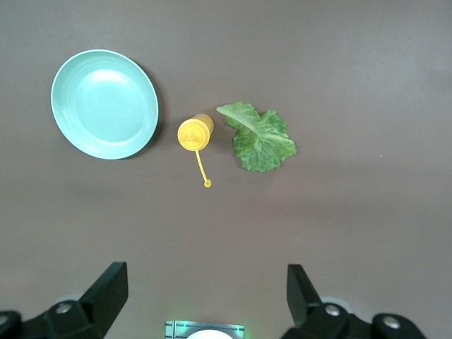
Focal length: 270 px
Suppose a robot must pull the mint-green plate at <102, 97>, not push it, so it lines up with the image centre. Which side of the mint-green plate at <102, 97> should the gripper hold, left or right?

right

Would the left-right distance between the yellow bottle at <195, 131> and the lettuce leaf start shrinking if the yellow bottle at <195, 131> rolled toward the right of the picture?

yes

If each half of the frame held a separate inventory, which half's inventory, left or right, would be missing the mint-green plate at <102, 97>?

right

